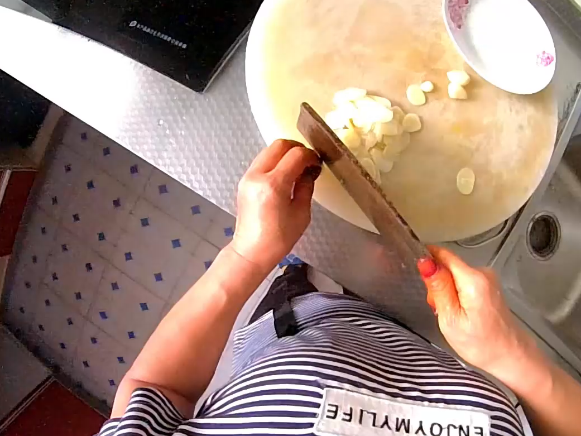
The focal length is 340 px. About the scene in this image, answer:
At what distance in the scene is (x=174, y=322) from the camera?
30.5cm

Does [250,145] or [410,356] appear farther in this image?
[250,145]

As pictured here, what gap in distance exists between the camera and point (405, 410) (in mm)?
206

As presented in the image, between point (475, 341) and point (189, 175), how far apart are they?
36.0 centimetres

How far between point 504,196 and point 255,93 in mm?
327

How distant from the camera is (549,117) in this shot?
0.37 meters

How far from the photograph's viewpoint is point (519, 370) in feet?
0.70

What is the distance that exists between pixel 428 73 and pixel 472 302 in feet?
0.92

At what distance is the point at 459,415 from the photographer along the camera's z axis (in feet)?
0.64

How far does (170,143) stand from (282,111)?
149 mm

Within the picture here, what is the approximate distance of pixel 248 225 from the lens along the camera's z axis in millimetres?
317

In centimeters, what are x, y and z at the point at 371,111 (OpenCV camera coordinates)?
(8.6, -11.8, 35.7)

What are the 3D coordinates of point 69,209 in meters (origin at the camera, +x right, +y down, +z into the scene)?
(-0.962, -0.071, 1.276)

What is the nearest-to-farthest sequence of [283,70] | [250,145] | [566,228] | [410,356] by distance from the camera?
1. [410,356]
2. [283,70]
3. [250,145]
4. [566,228]

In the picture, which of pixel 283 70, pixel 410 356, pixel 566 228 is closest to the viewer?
pixel 410 356

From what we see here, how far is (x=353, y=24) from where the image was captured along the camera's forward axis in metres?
0.37

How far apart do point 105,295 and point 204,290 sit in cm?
127.5

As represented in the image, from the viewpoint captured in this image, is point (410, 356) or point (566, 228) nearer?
point (410, 356)

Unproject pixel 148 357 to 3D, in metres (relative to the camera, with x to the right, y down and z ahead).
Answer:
(-0.140, 0.129, 0.291)

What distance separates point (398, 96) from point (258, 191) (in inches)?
8.14

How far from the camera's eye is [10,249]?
1297 mm

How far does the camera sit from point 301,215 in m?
0.33

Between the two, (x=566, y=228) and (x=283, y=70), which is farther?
(x=566, y=228)
